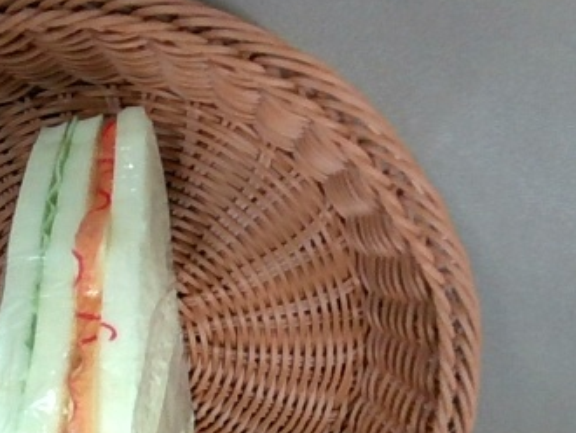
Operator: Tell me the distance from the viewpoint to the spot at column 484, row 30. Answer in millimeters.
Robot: 278 millimeters
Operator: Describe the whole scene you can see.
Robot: A brown woven basket sits on a plain grey surface, with part of it out of view. Inside it, on the left, is a sandwich in clear wrapping, with pale bread and green and orange-red layers of filling.
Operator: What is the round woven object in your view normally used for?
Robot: Holding or carrying things.
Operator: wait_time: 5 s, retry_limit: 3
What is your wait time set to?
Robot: My wait time is set to 5 s.
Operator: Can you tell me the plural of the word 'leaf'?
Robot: The plural of 'leaf' is 'leaves'.
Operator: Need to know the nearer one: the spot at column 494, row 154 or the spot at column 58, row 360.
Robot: the spot at column 58, row 360
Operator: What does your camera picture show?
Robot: It shows a wrapped sandwich lying in a brown woven basket on a grey surface.
